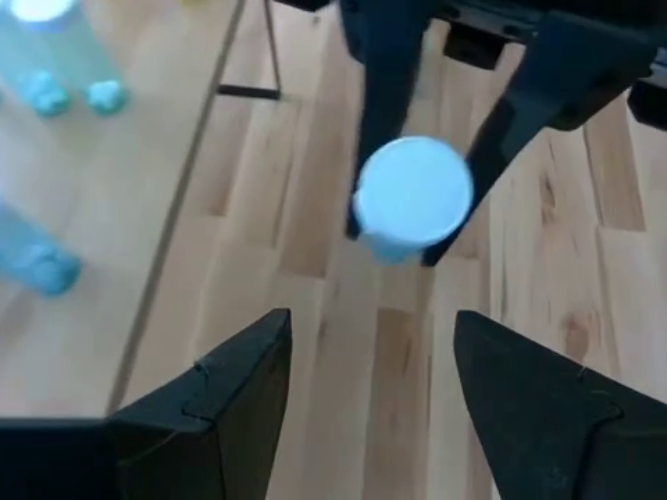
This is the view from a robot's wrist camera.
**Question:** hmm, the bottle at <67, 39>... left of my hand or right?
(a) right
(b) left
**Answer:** (b)

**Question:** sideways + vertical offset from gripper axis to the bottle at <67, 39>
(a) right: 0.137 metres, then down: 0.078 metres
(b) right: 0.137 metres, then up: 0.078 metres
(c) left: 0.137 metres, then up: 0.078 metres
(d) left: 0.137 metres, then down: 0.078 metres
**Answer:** (c)

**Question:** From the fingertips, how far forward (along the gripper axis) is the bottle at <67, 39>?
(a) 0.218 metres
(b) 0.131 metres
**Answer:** (b)

